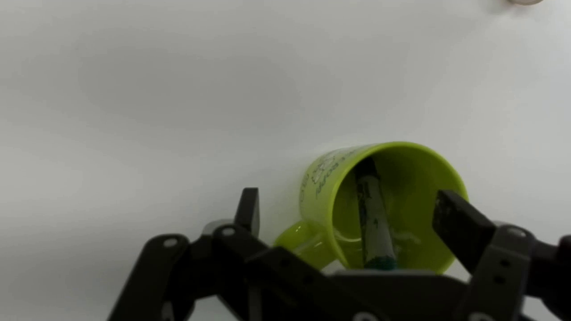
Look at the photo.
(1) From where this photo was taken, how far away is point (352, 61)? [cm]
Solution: 28.0 centimeters.
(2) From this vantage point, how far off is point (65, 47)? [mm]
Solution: 249 millimeters.
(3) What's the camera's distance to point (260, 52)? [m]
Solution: 0.269 meters.
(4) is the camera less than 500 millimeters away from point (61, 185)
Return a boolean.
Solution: True
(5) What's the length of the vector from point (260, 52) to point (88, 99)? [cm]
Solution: 13.9 centimeters.
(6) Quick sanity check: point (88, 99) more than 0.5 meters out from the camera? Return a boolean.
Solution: False
